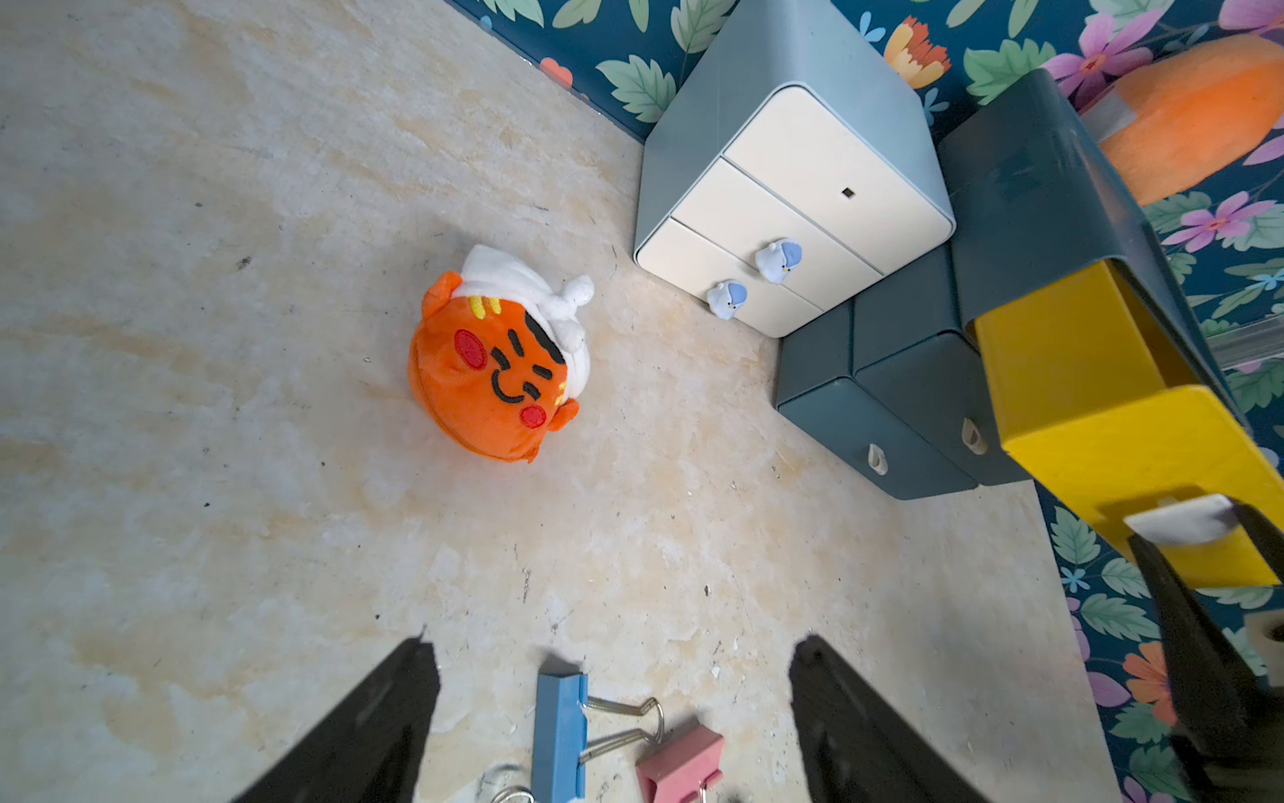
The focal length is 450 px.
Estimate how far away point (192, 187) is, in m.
0.230
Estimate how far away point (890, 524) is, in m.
0.449
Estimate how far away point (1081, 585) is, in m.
0.638
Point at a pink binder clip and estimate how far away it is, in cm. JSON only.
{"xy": [675, 776], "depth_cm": 24.3}
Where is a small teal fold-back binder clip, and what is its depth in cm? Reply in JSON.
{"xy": [564, 751], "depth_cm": 22.1}
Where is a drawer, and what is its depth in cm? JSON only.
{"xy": [729, 210], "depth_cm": 31.6}
